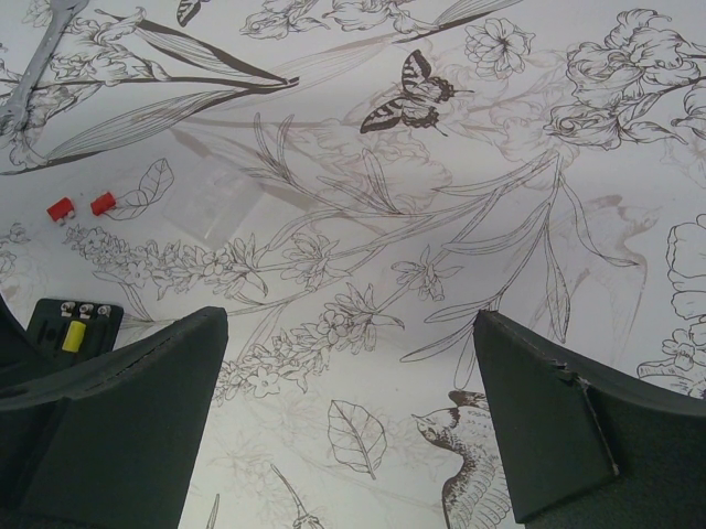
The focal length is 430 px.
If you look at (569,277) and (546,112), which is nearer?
(569,277)

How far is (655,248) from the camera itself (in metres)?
0.274

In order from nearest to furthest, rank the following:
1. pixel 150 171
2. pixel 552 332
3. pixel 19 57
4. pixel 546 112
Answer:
1. pixel 552 332
2. pixel 546 112
3. pixel 150 171
4. pixel 19 57

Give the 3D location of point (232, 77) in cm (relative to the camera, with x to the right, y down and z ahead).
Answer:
(-10.9, -16.6, 37.8)

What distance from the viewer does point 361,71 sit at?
0.360m

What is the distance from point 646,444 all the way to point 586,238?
0.250m

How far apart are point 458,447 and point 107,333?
24.6 cm

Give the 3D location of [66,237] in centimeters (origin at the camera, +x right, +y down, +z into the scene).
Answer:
(-23.2, -2.4, 34.3)

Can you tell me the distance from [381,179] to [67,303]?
0.247 metres

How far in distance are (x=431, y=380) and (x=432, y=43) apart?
0.898 ft

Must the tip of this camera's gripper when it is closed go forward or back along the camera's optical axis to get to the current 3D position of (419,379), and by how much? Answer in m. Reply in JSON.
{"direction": "forward", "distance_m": 0.118}

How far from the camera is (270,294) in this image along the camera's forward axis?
301 mm

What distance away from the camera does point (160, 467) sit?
9.9cm

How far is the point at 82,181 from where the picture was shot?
361 millimetres

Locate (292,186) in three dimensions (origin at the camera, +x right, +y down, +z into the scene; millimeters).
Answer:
(-48, -61, 329)

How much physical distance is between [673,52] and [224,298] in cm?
37.9

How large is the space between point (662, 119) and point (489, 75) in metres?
0.127

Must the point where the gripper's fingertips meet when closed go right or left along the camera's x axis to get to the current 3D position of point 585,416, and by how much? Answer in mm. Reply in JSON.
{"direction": "right", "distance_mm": 48}

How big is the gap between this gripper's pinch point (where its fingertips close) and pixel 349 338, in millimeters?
137

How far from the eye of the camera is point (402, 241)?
11.84 inches

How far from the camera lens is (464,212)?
0.990ft

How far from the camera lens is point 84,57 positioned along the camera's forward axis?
41.6 centimetres

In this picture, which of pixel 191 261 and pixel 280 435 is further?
pixel 191 261

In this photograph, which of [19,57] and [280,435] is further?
[19,57]

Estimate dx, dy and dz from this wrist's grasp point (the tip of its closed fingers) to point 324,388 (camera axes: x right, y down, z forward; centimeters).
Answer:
(-1.4, 5.9, 12.5)

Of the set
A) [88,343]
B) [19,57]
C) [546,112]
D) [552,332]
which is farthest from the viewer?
[19,57]

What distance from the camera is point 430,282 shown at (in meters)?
0.287
